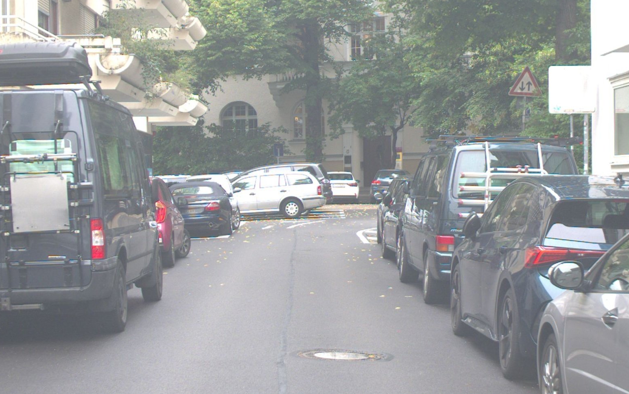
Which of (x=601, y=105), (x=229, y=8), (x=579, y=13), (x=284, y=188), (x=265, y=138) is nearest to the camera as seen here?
(x=601, y=105)

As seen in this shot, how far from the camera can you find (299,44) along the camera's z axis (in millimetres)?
61918

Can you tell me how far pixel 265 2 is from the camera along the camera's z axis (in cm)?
5715

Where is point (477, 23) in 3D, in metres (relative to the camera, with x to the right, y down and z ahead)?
(3.91, -4.13, 33.41)

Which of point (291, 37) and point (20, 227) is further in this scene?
point (291, 37)

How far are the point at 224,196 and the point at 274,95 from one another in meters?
40.5

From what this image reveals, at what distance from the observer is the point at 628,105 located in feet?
79.3

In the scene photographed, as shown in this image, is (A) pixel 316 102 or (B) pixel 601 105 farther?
(A) pixel 316 102

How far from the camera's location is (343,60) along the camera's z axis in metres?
62.4

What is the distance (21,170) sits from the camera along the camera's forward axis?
1267 centimetres

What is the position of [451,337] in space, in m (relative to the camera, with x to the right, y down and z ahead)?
(1.29, 1.32, 13.13)

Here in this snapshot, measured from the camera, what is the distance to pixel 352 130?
70539 millimetres

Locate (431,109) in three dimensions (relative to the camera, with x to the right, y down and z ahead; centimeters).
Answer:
(480, -357, 5738)

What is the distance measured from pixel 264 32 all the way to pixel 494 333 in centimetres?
4651

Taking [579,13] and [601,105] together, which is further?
[579,13]

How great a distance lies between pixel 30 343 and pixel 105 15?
2455cm

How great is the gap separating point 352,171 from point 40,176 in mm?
46760

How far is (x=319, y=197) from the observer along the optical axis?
42505 millimetres

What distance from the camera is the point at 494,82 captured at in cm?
5489

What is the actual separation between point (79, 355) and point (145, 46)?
19.1 m

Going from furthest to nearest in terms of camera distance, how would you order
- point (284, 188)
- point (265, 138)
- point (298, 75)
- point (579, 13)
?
point (298, 75)
point (265, 138)
point (284, 188)
point (579, 13)

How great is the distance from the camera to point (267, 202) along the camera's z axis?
139 ft

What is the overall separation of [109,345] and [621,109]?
13834 mm
